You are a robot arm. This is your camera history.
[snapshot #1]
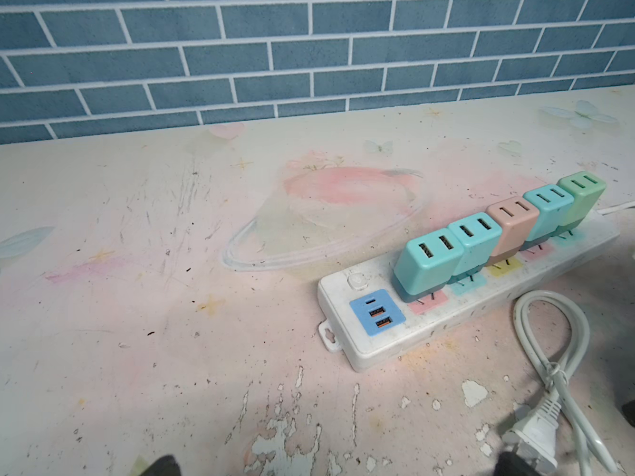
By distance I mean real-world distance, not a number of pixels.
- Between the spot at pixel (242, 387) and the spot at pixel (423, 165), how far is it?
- 360 mm.
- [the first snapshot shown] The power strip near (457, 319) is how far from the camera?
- 255 mm.
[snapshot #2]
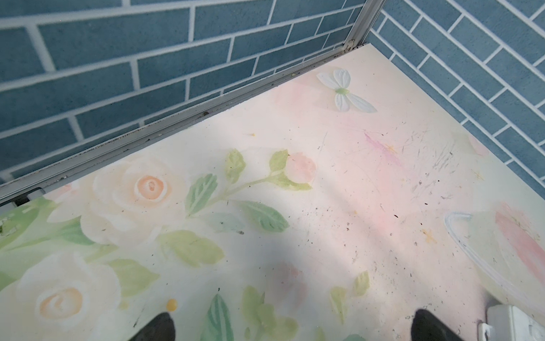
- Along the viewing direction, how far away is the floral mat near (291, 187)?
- 289 mm.
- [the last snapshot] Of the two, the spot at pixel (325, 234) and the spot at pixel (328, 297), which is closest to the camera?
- The spot at pixel (328, 297).
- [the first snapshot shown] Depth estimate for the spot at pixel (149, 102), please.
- 546 mm.
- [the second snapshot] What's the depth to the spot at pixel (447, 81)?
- 531 mm.
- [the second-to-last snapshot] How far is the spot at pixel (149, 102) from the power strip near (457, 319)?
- 543 mm.
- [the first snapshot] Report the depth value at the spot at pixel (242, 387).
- 241 mm.
